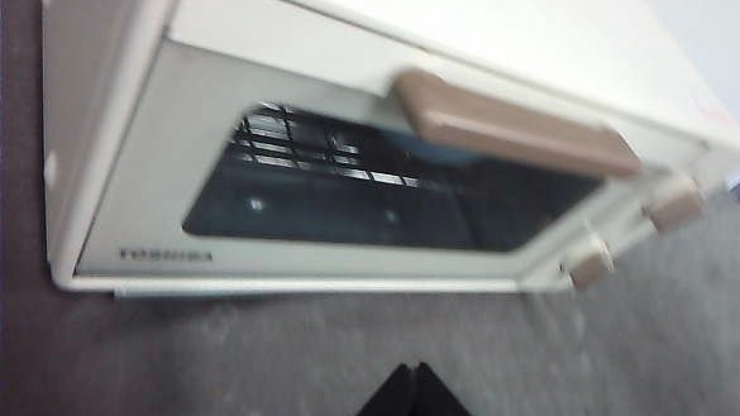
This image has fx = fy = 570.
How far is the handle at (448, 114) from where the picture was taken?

19.4cm

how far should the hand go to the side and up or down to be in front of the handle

Right 1.1cm; up 4.3cm

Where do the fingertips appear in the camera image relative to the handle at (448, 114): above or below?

Below

